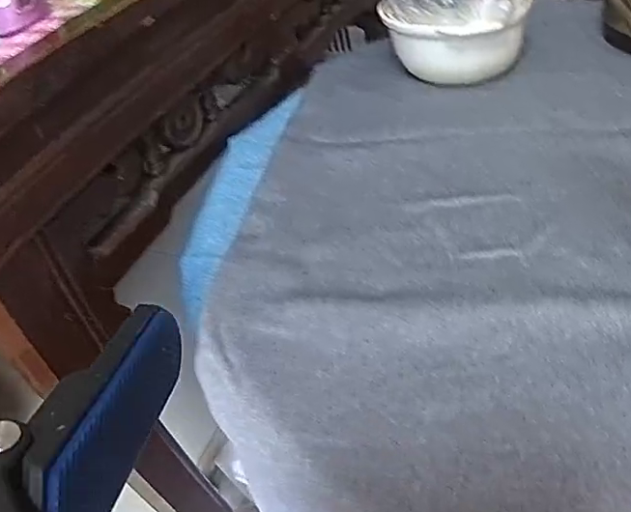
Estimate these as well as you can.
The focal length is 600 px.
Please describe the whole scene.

A surface covered with a grey cloth fills most of the view, with a blue cloth showing along its left edge and a white bowl near the top. Dark carved wooden furniture stands on the left. A blue and black gripper finger reaches in from the lower left.

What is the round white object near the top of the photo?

It is a white bowl with what looks like clear plastic in or over it.

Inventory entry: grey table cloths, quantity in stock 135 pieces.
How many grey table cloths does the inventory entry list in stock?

The entry lists 135 pieces in stock.

Is it the case that point <145, 96> is closer to the camera than point <213, 178>? Return a boolean.

True

From the camera's point of view, is the plastic-wrapped dish located at <457, 14> more than 30 centimeters away? Return a boolean.

True

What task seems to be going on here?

Unclear; nothing is being gripped yet

What distance is the wooden sideboard located at <56, 100> from the camera at?

That's 42.2 centimeters.

